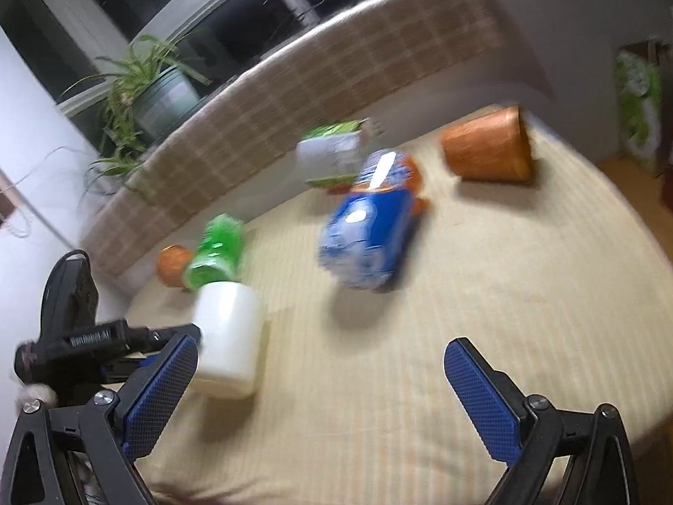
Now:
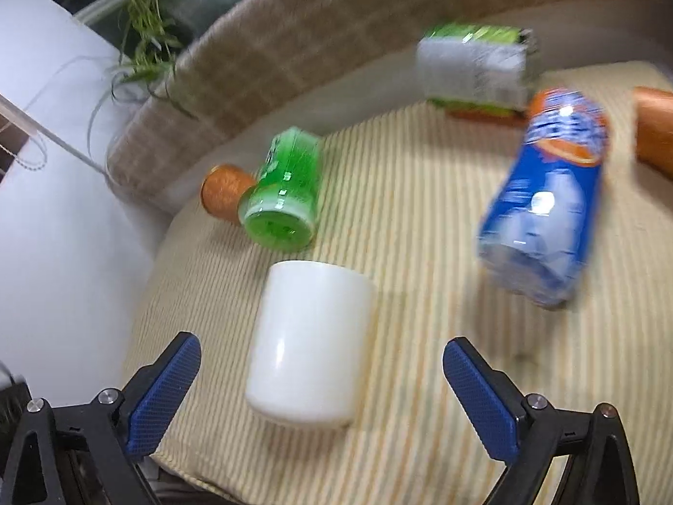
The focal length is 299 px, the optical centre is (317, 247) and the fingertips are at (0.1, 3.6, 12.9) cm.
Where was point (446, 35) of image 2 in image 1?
[314, 135]
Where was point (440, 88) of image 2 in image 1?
[313, 173]
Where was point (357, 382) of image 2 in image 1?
[254, 356]
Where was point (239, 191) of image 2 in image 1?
[184, 260]
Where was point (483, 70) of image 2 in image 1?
[335, 153]
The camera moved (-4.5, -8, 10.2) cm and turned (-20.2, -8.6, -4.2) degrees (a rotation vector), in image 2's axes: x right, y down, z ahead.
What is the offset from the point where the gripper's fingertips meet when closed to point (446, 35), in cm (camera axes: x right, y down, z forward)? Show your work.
In image 1: (314, 135)
Lens distortion: too large to triangulate
Estimated depth ≈ 17.7 cm
Right of the camera ≈ 10.3 cm
Down from the camera ≈ -16.9 cm
From the fingertips = (right, down, depth) - fingertips = (10.3, -16.9, 17.7) - (0.1, 3.6, 12.9) = (10.2, -20.5, 4.8) cm
Would closing now pinch that exact spot? no
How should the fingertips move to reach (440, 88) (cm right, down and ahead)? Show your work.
In image 1: (313, 173)
Lens distortion: too large to triangulate
Estimated depth ≈ 20.4 cm
Right of the camera ≈ 10.0 cm
Down from the camera ≈ -13.0 cm
From the fingertips = (right, down, depth) - fingertips = (10.0, -13.0, 20.4) - (0.1, 3.6, 12.9) = (9.9, -16.6, 7.5) cm
Would closing now pinch that exact spot? no
